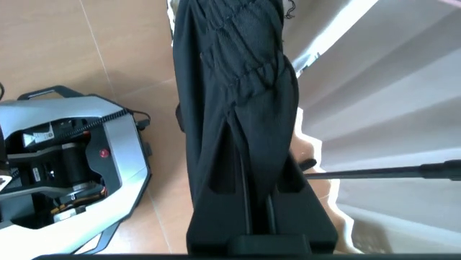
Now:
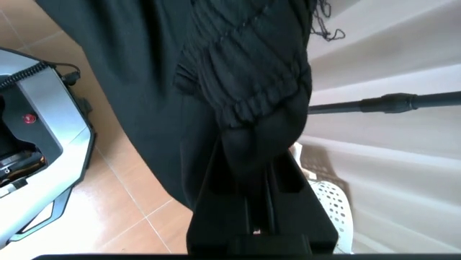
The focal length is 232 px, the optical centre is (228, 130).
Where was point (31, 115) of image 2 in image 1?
[106, 150]
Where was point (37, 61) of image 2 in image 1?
[122, 108]
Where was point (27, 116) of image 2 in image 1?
[103, 151]
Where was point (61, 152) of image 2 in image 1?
[120, 186]
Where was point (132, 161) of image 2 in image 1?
[176, 208]
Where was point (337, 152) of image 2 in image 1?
[399, 233]
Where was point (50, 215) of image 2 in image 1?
[95, 246]
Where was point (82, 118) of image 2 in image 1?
[144, 158]
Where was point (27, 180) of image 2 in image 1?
[86, 208]
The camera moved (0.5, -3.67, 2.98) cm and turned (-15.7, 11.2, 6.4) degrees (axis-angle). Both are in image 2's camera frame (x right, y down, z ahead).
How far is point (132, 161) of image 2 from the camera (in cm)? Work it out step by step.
Match in image 1: (176, 208)
Lens distortion: small
With the camera's turn undone = (176, 208) rotated by (15.7, -11.2, -6.4) degrees = (136, 152)
Disparity in y = 152 - 161 = -9 px, too small to triangulate
Depth ~ 103.5 cm
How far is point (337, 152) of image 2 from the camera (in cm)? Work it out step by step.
Match in image 1: (399, 233)
Lens distortion: small
With the camera's turn undone = (399, 233) rotated by (15.7, -11.2, -6.4) degrees = (334, 143)
Disparity in y = 143 - 152 = -9 px, too small to triangulate
Depth ~ 100.0 cm
